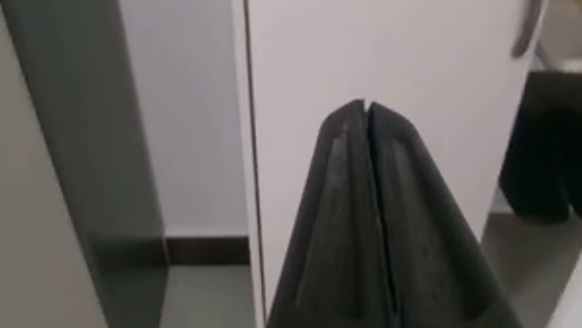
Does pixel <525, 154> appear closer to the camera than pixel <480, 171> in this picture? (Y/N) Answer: N
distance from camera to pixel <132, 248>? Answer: ~0.882 m
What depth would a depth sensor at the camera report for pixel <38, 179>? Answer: ~0.633 m
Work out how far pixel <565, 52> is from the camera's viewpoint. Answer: ~0.609 m
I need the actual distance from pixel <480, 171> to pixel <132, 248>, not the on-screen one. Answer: ~0.491 m
